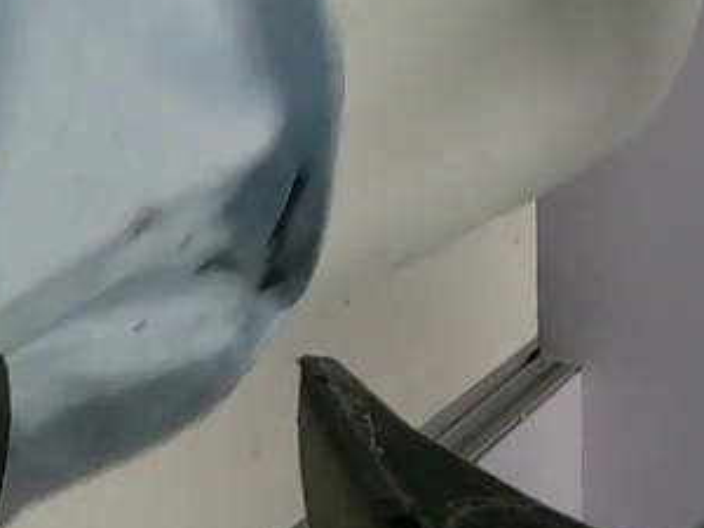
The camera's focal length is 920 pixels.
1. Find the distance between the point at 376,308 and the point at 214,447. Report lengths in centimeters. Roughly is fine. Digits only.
14
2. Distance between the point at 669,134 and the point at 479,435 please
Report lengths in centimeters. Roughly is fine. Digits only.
24
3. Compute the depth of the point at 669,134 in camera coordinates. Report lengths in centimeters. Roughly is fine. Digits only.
68
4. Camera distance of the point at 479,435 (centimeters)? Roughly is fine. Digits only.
66
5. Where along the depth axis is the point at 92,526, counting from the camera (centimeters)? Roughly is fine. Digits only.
37
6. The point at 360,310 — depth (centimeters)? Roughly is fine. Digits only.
51
